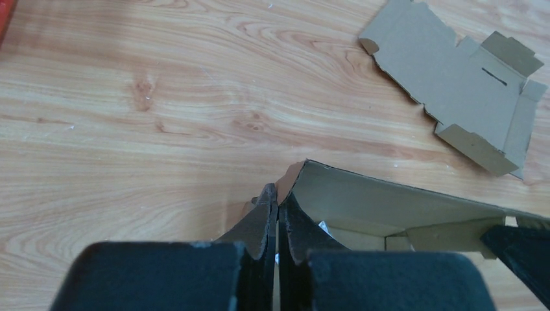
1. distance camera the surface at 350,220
Somewhere near 7.8 inches.
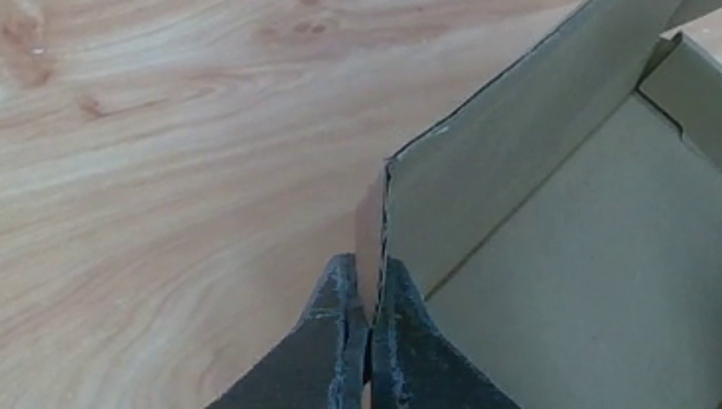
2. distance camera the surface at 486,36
Somewhere near 11.2 inches.
